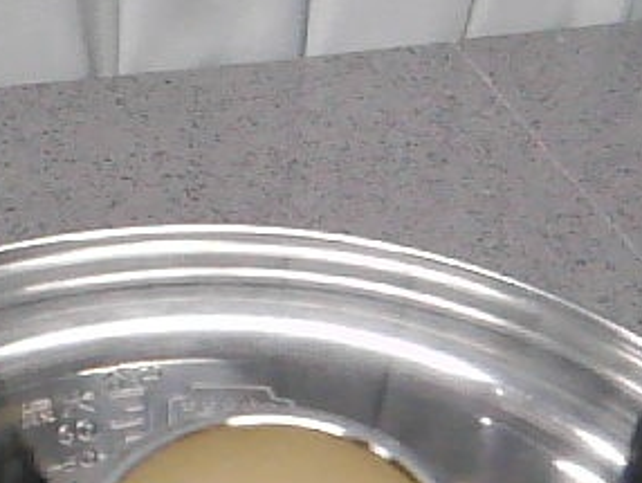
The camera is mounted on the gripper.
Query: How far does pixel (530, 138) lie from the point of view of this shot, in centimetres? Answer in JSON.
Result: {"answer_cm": 52.5}
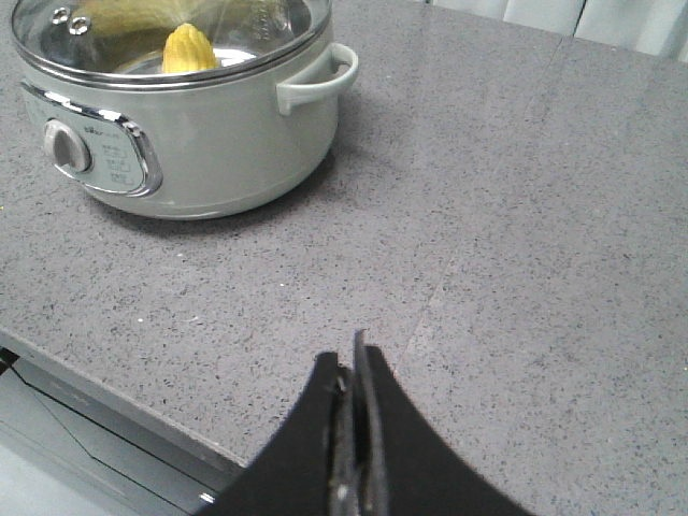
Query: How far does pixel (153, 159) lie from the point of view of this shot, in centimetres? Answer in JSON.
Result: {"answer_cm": 36.6}
